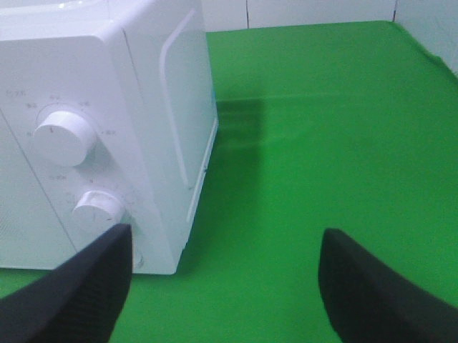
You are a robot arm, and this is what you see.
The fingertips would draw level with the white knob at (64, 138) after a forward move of 134 millimeters.
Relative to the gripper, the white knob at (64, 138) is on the left.
